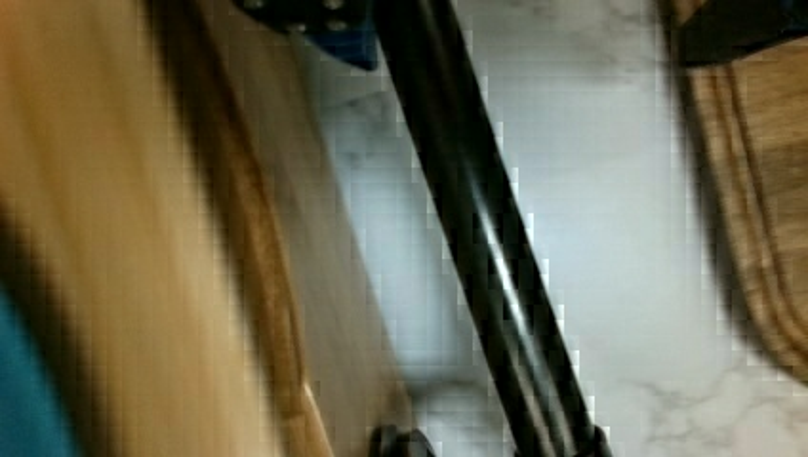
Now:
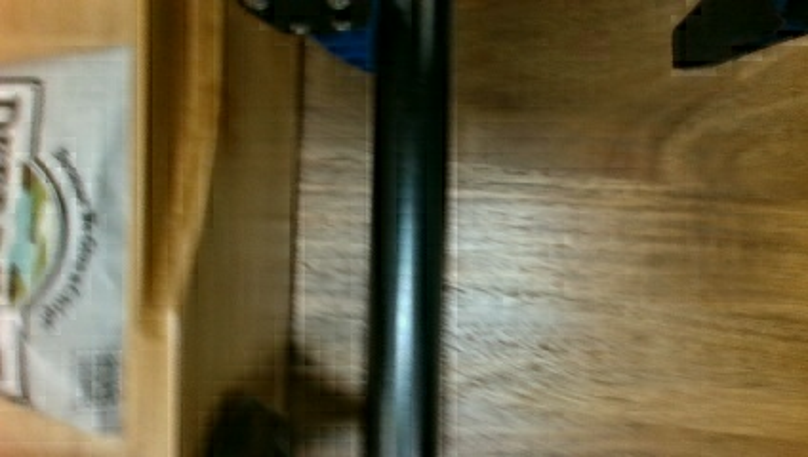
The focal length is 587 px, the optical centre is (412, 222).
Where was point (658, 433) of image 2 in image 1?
out of view
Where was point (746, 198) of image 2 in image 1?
out of view
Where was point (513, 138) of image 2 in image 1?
out of view
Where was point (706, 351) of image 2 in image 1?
out of view
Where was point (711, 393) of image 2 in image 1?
out of view
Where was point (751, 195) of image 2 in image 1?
out of view
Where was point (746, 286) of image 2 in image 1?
out of view
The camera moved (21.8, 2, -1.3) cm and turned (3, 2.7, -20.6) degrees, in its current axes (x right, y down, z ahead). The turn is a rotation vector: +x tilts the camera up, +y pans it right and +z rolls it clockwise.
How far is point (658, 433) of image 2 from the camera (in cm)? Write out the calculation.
Same point in image 1: out of view, so can't triangulate
Depth by eye ≈ 21.4 cm
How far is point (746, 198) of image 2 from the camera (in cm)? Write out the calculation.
Same point in image 1: out of view, so can't triangulate
Depth by eye ≈ 21.3 cm
